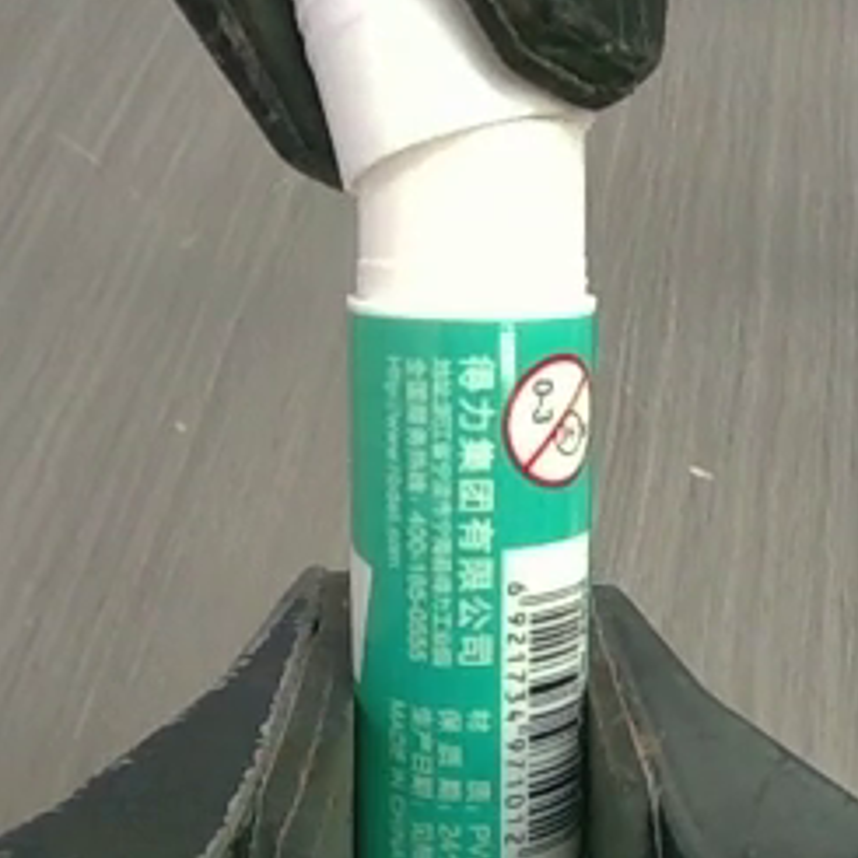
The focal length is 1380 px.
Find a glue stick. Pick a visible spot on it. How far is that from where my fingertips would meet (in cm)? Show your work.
Where the fingertips would meet: pixel (465, 607), depth ≈ 14.9 cm
Glue stick: pixel (460, 159), depth ≈ 10.0 cm
Ahead = object depth - fingertip depth = 10.0 - 14.9 = -4.9 cm
Right of the fingertips ≈ 0.1 cm
Down from the fingertips ≈ -3.8 cm
Distance = √(ahead² + right² + down²) = √((-4.9)² + 0.1² + (-3.8)²) = 6.2 cm
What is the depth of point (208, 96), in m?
0.62
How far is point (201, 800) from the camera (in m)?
0.09
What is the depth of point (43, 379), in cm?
52.7
